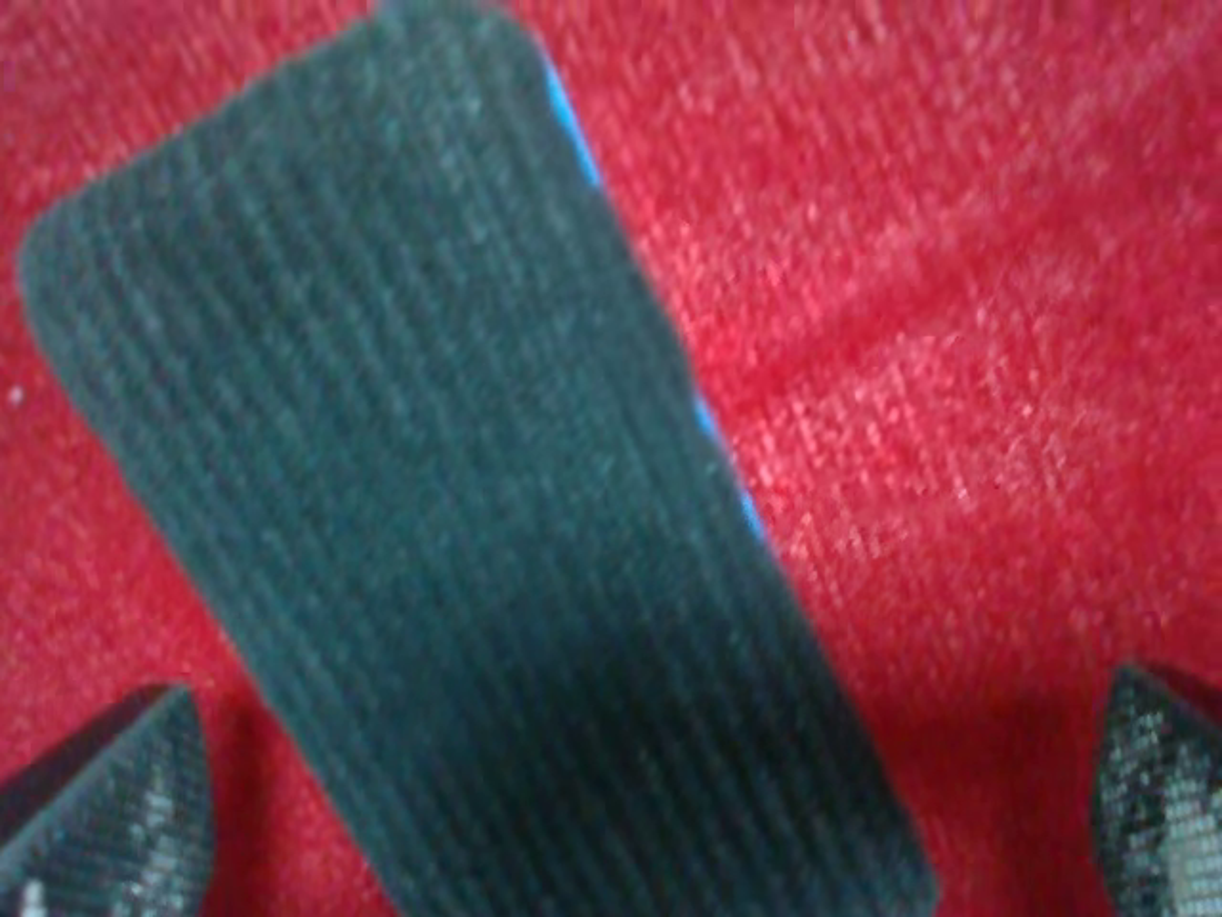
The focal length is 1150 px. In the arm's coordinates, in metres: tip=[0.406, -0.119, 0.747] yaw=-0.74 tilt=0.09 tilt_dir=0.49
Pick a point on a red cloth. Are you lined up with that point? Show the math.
Red cloth: pixel (927, 237)
Where the gripper would land: (651, 761)
Error right in the picture ≈ 0.031 m
Error up in the picture ≈ 0.050 m
Picture right, in the arm's axes = (cos(yaw), sin(yaw)) = (cos(-0.74), sin(-0.74)) = (0.738, -0.674)
Picture up, in the arm's axes = (-sin(yaw), cos(yaw)) = (0.674, 0.738)
Move = error right × picture right + error up × picture up = 0.031 × (0.738, -0.674) + 0.050 × (0.674, 0.738) = (0.057, 0.016) m
Goal = tip + move = (0.406, -0.119) + (0.057, 0.016) = (0.463, -0.103) m
Distance to move = √(0.057² + 0.016²) = 0.059 m
Lined up (within 0.02 m)? 0.059 ≥ 0.02, so no
